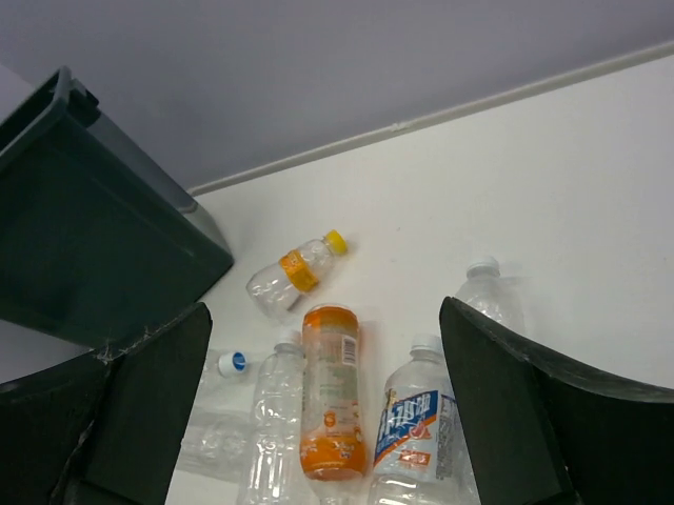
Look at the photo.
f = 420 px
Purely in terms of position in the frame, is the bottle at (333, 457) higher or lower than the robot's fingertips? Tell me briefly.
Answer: In the frame, the bottle at (333, 457) appears lower than the robot's fingertips.
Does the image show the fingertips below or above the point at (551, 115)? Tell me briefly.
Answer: In the image, the fingertips are below the point at (551, 115).
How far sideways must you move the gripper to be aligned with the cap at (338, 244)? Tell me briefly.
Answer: 0.006 metres to the right.
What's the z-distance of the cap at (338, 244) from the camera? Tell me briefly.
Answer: The cap at (338, 244) sits about 0.566 metres away.
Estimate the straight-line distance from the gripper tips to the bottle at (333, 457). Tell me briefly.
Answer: roughly 0.273 metres
